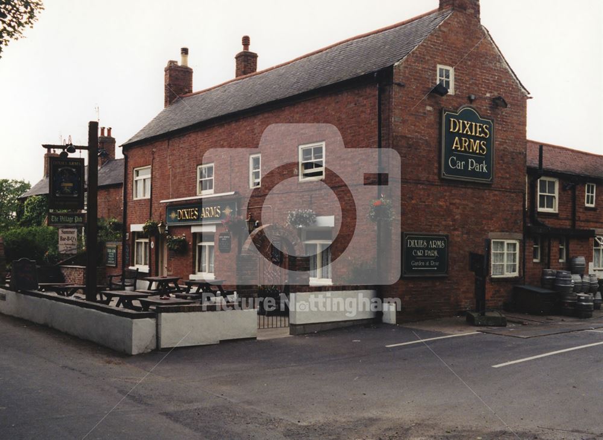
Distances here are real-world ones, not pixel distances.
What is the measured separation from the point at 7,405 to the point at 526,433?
20.2 feet

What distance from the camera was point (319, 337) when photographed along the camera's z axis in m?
12.9

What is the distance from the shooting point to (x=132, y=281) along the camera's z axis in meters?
19.2

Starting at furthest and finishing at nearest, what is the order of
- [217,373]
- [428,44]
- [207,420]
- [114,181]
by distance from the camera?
[114,181], [428,44], [217,373], [207,420]

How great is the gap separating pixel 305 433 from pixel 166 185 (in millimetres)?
18225

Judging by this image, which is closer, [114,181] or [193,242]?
[193,242]

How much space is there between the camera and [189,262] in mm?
21656

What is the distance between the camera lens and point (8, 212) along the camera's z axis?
71.0 metres

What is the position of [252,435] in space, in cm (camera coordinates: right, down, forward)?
(-52, 231, 620)

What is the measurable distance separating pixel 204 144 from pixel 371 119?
8.13 m

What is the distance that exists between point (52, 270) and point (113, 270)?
13.7 feet

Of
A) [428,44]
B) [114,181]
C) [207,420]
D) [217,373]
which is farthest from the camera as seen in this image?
[114,181]

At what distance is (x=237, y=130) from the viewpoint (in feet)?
64.7

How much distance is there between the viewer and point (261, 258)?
18.1 meters

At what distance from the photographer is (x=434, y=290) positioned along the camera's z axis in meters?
15.4

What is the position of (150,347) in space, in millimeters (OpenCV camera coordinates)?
(-2881, 2438, 11031)

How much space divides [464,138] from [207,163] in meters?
9.39

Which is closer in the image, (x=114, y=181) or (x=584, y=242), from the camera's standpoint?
(x=584, y=242)

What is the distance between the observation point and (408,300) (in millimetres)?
14836

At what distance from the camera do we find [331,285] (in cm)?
1441

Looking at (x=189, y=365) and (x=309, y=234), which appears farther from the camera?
(x=309, y=234)

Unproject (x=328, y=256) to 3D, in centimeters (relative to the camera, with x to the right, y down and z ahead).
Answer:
(78, 103, 1641)

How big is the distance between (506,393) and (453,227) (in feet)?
27.2
